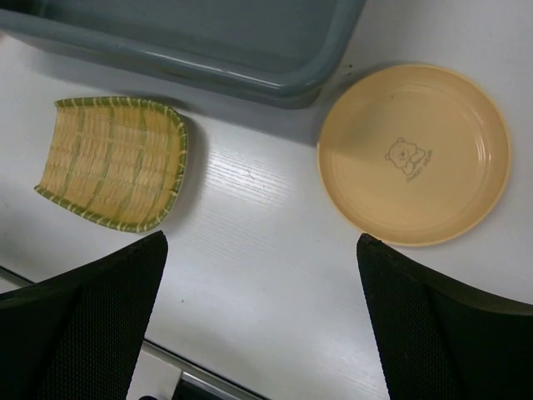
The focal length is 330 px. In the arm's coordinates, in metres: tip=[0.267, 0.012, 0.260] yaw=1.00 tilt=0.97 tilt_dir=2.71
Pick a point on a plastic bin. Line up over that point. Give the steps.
Plastic bin: pixel (271, 52)
Spot straight below the gripper: (310, 232)
Gap right in the picture ≈ -0.046 m
Gap up in the picture ≈ 0.222 m
Picture right, in the arm's axes = (cos(yaw), sin(yaw)) = (cos(1.00), sin(1.00)) = (0.540, 0.841)
Picture up, in the arm's axes = (-sin(yaw), cos(yaw)) = (-0.841, 0.540)
Move = gap right × picture right + gap up × picture up = -0.046 × (0.540, 0.841) + 0.222 × (-0.841, 0.540) = (-0.212, 0.081) m
Target = tip + move = (0.267, 0.012) + (-0.212, 0.081) = (0.055, 0.093) m
Length of the move = √((-0.212)² + 0.081²) = 0.227 m
Lined up to begin with (within 0.02 m)? 0.227 ≥ 0.02, so no
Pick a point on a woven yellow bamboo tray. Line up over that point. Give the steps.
Woven yellow bamboo tray: pixel (115, 167)
Spot straight below the gripper: (310, 232)
Gap right in the picture ≈ -0.262 m
Gap up in the picture ≈ 0.085 m
Picture right, in the arm's axes = (cos(yaw), sin(yaw)) = (cos(1.00), sin(1.00)) = (0.540, 0.841)
Picture up, in the arm's axes = (-sin(yaw), cos(yaw)) = (-0.841, 0.540)
Move = gap right × picture right + gap up × picture up = -0.262 × (0.540, 0.841) + 0.085 × (-0.841, 0.540) = (-0.213, -0.174) m
Target = tip + move = (0.267, 0.012) + (-0.213, -0.174) = (0.054, -0.162) m
Length of the move = √((-0.213)² + (-0.174)²) = 0.275 m
Lined up to begin with (within 0.02 m)? 0.275 ≥ 0.02, so no
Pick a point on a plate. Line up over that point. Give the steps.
Plate: pixel (415, 146)
Spot straight below the gripper: (310, 232)
Gap right in the picture ≈ 0.121 m
Gap up in the picture ≈ 0.099 m
Picture right, in the arm's axes = (cos(yaw), sin(yaw)) = (cos(1.00), sin(1.00)) = (0.540, 0.841)
Picture up, in the arm's axes = (-sin(yaw), cos(yaw)) = (-0.841, 0.540)
Move = gap right × picture right + gap up × picture up = 0.121 × (0.540, 0.841) + 0.099 × (-0.841, 0.540) = (-0.018, 0.155) m
Target = tip + move = (0.267, 0.012) + (-0.018, 0.155) = (0.249, 0.167) m
Length of the move = √((-0.018)² + 0.155²) = 0.156 m
Lined up to begin with (within 0.02 m)? 0.156 ≥ 0.02, so no
